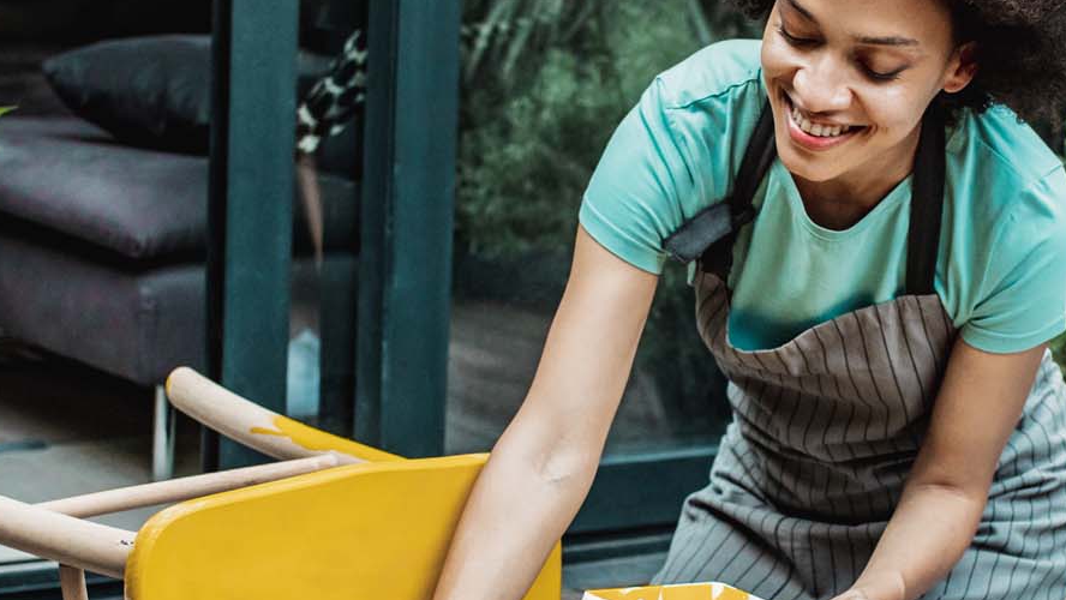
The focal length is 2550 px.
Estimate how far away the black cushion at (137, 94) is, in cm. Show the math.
Edges: (42, 72), (212, 72)
Physical size: about 24.4 cm
Size in the image = 212 - 42 = 170 px
Distance = focal length * physical size / size in the image = 2550 * 24.4 / 170 = 366.0 cm
